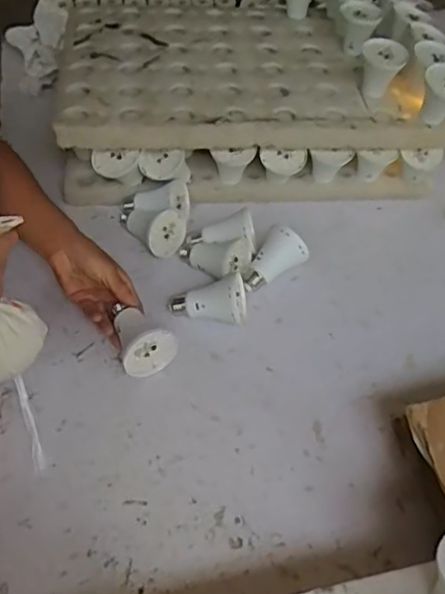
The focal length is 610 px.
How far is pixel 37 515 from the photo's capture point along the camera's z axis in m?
0.604

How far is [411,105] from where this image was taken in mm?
892

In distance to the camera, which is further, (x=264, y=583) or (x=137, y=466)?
(x=137, y=466)

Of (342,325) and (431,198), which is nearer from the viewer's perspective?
(342,325)

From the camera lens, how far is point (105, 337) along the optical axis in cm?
72.8

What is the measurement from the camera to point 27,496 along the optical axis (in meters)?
0.616

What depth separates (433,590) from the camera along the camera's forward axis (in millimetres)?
499

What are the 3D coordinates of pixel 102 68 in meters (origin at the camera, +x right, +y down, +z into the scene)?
(-0.180, -0.344, 0.916)

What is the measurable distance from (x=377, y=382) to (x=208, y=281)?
243mm

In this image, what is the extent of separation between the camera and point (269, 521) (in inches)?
23.87

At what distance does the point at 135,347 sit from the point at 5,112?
0.626m

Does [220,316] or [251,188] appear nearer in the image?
[220,316]

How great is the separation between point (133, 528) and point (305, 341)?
0.974 ft

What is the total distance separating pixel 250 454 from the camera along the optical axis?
654 mm

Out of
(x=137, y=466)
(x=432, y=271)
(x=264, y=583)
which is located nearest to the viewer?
(x=264, y=583)

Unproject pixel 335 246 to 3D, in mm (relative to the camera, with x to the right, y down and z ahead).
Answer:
(169, -75, 901)

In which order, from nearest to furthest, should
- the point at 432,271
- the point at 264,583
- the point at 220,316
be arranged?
1. the point at 264,583
2. the point at 220,316
3. the point at 432,271

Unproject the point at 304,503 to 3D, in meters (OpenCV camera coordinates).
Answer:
(0.083, 0.208, 0.619)

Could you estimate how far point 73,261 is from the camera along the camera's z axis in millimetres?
755

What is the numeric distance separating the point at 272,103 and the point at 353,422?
0.470m

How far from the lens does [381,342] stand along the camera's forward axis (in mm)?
765

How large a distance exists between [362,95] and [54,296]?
54.4cm

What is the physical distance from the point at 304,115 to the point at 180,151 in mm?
188
